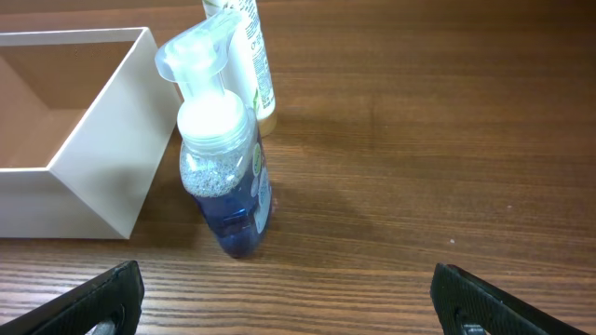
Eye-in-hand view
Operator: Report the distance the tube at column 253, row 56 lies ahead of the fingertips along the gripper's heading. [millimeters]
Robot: 206mm more.
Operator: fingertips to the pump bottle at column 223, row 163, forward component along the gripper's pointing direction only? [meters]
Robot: Still 0.087m.
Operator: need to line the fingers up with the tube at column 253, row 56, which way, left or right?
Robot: It's left for the tube at column 253, row 56.
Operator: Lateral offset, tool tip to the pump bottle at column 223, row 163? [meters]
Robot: 0.042m left, roughly.
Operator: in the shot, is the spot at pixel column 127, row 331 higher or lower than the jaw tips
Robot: In the shot, the spot at pixel column 127, row 331 appears lower than the jaw tips.
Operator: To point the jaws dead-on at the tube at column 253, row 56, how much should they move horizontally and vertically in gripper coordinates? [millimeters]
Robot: It's 37mm left and 49mm up in the gripper's frame.
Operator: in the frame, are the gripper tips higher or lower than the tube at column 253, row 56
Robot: In the frame, the gripper tips appear lower than the tube at column 253, row 56.
